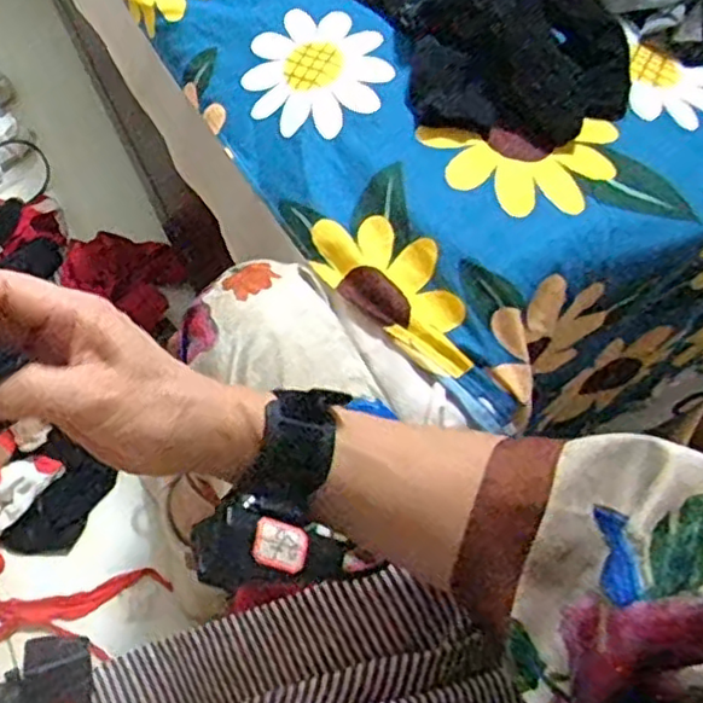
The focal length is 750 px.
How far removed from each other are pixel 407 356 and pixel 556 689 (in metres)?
0.226

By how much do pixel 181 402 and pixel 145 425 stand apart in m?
0.020

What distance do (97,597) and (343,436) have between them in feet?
2.078

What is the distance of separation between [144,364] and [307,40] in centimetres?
42.7

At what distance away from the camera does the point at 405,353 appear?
55.9 centimetres

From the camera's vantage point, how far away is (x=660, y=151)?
0.652m

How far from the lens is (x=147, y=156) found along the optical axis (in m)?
0.977

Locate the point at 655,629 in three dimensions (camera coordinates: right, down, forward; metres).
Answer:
(0.112, 0.104, 0.336)

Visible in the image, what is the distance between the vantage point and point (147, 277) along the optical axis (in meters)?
1.064

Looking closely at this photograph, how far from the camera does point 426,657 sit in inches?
18.44

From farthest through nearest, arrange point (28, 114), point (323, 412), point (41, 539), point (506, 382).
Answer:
point (28, 114), point (41, 539), point (506, 382), point (323, 412)

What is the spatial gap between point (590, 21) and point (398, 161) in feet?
0.704

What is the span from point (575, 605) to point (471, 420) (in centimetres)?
18.0

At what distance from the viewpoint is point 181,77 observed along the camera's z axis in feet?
2.237

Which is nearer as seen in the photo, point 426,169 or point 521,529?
point 521,529

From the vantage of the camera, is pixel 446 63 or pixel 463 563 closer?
pixel 463 563

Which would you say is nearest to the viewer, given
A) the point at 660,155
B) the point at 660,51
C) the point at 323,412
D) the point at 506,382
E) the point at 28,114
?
the point at 323,412

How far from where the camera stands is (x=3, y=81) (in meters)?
1.184

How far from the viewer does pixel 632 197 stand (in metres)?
0.615

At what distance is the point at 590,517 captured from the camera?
389 mm

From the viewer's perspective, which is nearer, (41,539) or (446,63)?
(446,63)

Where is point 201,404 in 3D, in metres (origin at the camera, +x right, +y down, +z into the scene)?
(-0.069, 0.023, 0.337)

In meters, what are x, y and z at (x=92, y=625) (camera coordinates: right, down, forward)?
(-0.304, 0.315, 0.868)
